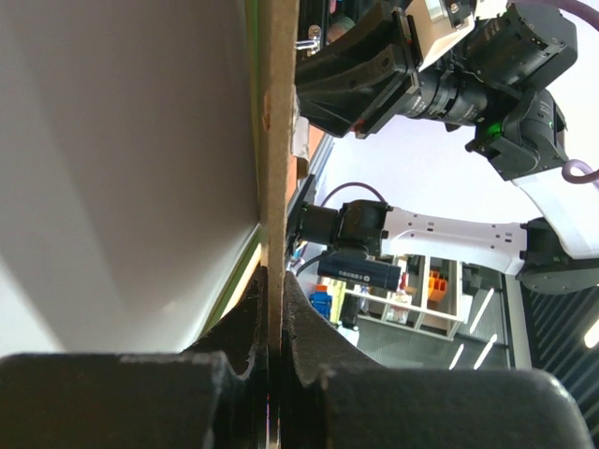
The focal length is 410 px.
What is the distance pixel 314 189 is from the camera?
0.772 metres

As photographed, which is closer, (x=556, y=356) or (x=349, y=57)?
(x=349, y=57)

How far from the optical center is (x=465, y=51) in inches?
13.91

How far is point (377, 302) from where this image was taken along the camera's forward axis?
4.731 meters

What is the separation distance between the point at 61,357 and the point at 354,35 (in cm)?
36.1

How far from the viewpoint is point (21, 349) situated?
17.4 centimetres

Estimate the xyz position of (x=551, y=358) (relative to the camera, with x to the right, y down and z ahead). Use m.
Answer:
(2.416, 1.291, 3.963)

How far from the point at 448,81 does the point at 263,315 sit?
1.078 ft

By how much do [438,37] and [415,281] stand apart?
15.777 feet

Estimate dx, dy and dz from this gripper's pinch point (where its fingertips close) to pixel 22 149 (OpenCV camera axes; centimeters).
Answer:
(-10.2, -4.9, 0.7)

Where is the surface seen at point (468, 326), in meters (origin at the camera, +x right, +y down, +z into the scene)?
(1.928, 1.176, 4.708)

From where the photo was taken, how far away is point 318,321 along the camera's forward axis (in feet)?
0.311

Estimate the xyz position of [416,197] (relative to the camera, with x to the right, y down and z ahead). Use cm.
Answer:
(27.6, -6.3, 97.3)

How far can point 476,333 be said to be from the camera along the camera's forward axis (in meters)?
4.699

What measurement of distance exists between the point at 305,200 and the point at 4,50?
0.575 metres

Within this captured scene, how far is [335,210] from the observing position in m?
0.672

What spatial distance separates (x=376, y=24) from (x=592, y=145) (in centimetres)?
64.7

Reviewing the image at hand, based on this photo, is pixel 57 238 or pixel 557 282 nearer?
pixel 57 238

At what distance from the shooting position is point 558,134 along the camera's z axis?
411mm

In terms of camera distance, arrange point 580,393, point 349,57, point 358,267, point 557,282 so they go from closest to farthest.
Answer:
1. point 349,57
2. point 557,282
3. point 358,267
4. point 580,393

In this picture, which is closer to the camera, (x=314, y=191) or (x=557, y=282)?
(x=557, y=282)

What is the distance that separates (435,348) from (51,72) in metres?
4.890

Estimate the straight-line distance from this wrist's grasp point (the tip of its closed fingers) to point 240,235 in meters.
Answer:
0.274

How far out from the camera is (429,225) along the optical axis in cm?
61.0

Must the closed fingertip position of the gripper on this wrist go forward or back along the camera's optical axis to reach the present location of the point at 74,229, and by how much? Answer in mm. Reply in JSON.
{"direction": "forward", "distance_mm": 42}

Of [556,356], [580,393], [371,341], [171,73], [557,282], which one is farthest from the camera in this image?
[371,341]

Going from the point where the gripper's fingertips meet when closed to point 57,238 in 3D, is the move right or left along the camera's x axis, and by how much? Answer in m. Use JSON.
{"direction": "left", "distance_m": 0.104}
